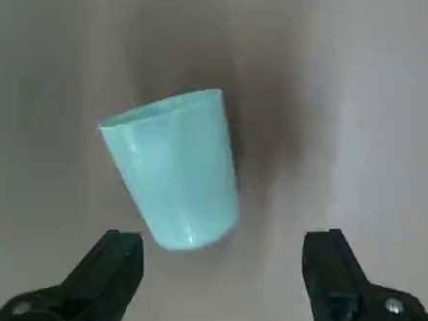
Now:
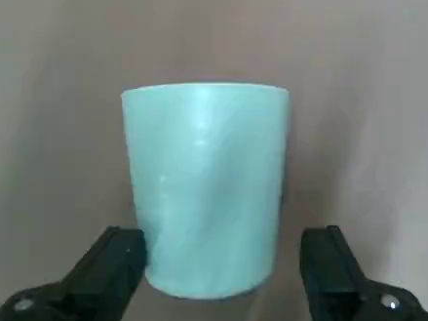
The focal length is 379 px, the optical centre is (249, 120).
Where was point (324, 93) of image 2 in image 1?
[260, 70]
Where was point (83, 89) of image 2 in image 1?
[69, 104]
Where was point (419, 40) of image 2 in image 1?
[326, 13]
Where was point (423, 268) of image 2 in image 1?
[350, 182]
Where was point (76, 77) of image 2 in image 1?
[60, 95]
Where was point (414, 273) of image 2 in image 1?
[345, 187]
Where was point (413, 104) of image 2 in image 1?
[328, 67]
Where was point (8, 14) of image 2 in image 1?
out of view
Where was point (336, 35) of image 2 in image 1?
[261, 21]
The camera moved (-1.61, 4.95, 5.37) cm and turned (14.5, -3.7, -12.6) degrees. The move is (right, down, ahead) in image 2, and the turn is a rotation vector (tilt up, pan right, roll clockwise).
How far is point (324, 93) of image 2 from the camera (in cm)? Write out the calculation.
Match in image 1: (260, 70)
Lens distortion: small
Without the rotation = (260, 70) rotated by (-14.5, 3.7, 12.6) degrees = (285, 172)
Disparity in y = 172 - 93 = 79 px
Pixels from centre = 172 - 120 = 52 px
Depth = (focal length * move down - pixels from centre * move ahead) / disparity = (379 * 4.95 - 52 * 5.37) / 79 = (1876.05 - 279.24) / 79 = 1596.81 / 79 = 20.2 cm
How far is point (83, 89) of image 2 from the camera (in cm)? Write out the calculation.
Match in image 1: (69, 104)
Lens distortion: small
Without the rotation = (69, 104) rotated by (-14.5, 3.7, 12.6) degrees = (94, 163)
Disparity in y = 163 - 89 = 74 px
Pixels from centre = 163 - 120 = 43 px
Depth = (focal length * move down - pixels from centre * move ahead) / disparity = (379 * 4.95 - 43 * 5.37) / 74 = (1876.05 - 230.91) / 74 = 1645.14 / 74 = 22.2 cm
